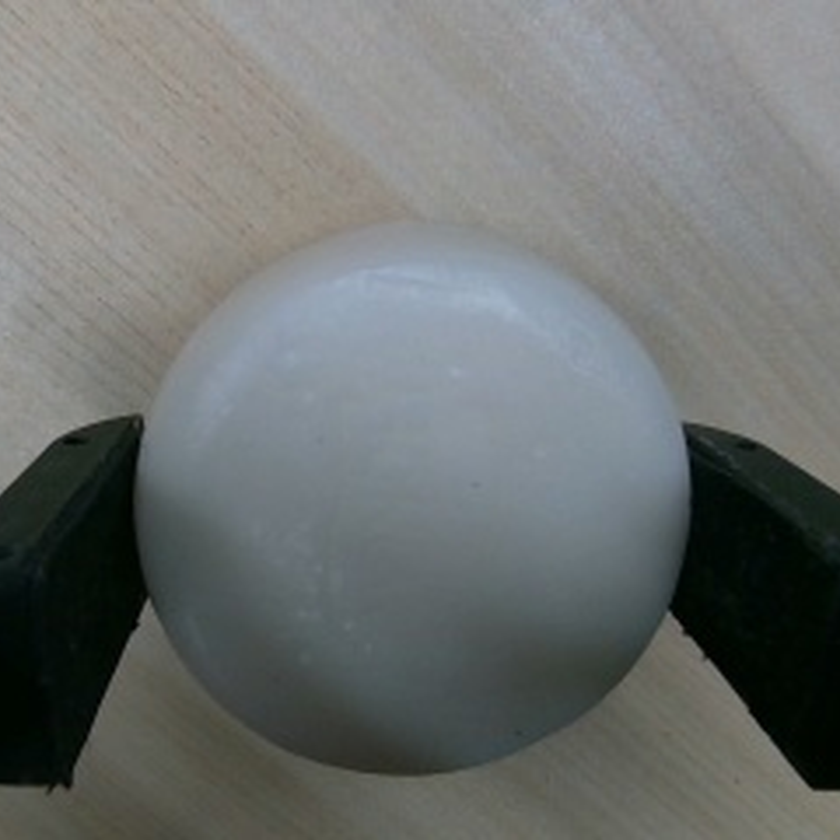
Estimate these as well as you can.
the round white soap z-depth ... 7 centimeters
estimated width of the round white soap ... 6 centimeters
